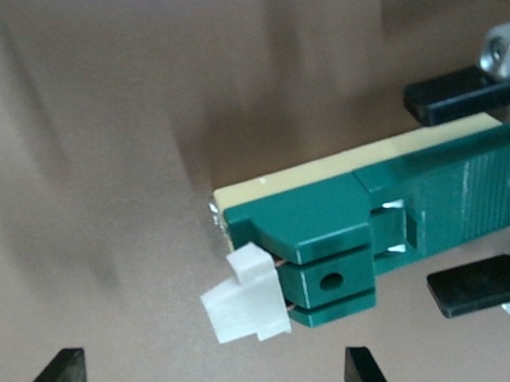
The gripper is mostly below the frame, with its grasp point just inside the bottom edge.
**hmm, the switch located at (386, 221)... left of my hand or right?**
The switch located at (386, 221)? right.

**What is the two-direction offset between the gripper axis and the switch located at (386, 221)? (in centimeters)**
Move the gripper 6 cm right and 5 cm up.

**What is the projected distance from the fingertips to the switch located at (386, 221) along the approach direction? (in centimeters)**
2 cm.

